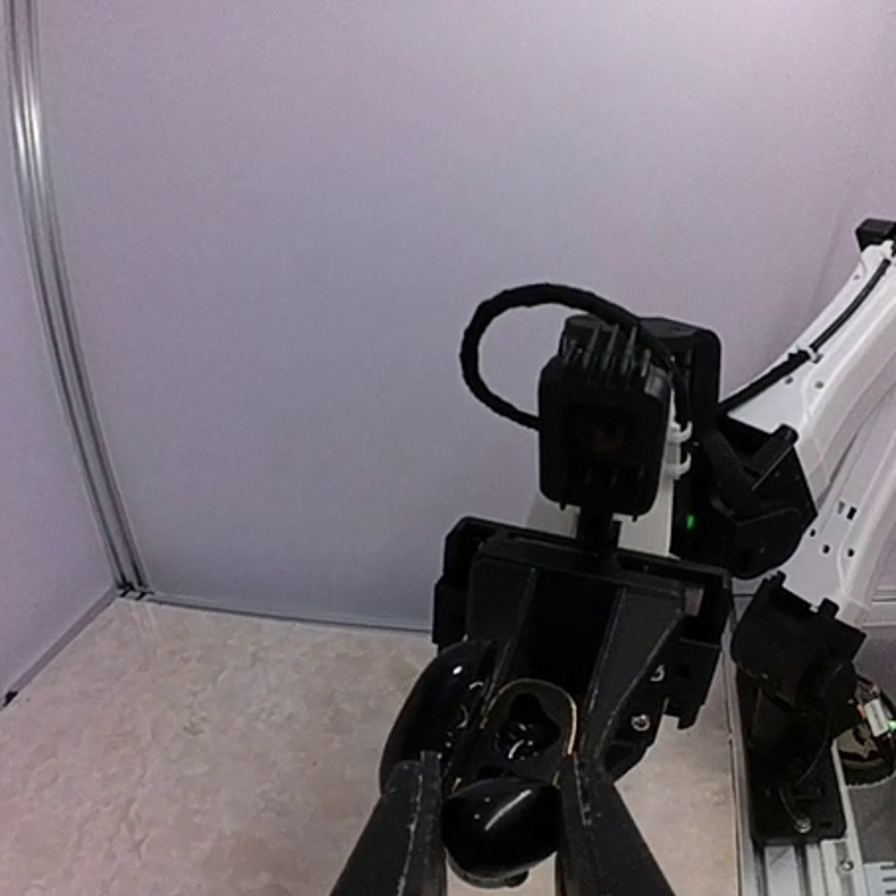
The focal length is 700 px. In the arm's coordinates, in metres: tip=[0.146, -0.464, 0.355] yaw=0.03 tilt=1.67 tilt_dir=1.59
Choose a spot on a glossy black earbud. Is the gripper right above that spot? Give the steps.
Glossy black earbud: at (506, 829)
Spot straight below the gripper: (496, 788)
Gap right in the picture ≈ 0.002 m
Gap up in the picture ≈ -0.010 m
Picture right, in the arm's axes = (cos(yaw), sin(yaw)) = (cos(0.03), sin(0.03)) = (1.000, 0.030)
Picture up, in the arm's axes = (-sin(yaw), cos(yaw)) = (-0.030, 1.000)
Move = gap right · picture right + gap up · picture up = 0.002 · (1.000, 0.030) + (-0.010) · (-0.030, 1.000) = (0.002, -0.010) m
Target = tip + move = (0.146, -0.464) + (0.002, -0.010) = (0.148, -0.474) m
Length of the move = √(0.002² + (-0.010)²) = 0.010 m
Lined up (within 0.02 m)? 0.010 < 0.02, so yes
